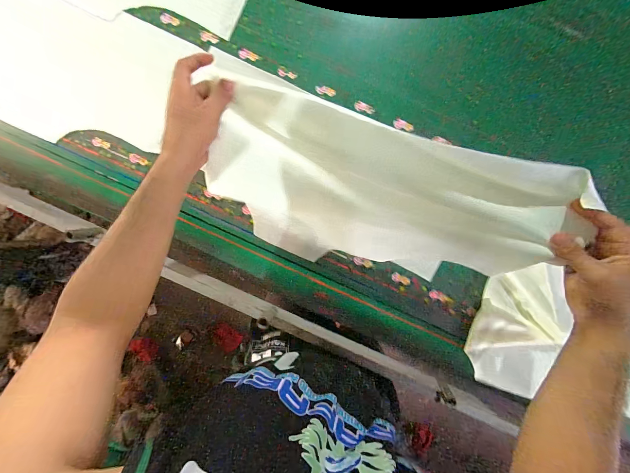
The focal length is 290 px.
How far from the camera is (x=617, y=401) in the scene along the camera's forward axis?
0.318m

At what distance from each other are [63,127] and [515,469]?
96.6 centimetres

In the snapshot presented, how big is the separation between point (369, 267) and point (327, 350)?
17.7 cm

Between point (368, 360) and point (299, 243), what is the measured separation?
0.846ft

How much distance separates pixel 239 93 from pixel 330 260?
0.309m

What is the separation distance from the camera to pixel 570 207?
348 millimetres

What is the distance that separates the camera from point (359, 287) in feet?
1.781

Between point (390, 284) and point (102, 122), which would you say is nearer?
point (390, 284)

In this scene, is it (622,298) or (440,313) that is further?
(440,313)

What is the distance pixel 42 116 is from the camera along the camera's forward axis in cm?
58.6

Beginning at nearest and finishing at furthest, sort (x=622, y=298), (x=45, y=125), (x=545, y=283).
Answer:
(x=622, y=298) < (x=545, y=283) < (x=45, y=125)

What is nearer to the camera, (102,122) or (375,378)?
(375,378)

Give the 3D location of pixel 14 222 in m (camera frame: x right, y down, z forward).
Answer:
(-1.559, -0.072, 1.505)

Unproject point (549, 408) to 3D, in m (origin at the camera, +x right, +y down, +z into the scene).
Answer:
(0.300, 0.220, 0.361)

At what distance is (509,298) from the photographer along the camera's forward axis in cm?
51.5

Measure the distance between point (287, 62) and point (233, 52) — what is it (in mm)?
98

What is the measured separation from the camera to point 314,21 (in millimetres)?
511

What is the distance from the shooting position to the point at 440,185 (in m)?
0.407

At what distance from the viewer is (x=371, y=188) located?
454mm

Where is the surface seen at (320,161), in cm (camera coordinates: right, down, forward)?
(0.9, -11.4, 43.9)

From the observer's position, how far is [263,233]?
0.534 metres

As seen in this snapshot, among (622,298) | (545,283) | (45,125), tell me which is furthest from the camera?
(45,125)

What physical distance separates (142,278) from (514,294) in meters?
0.605
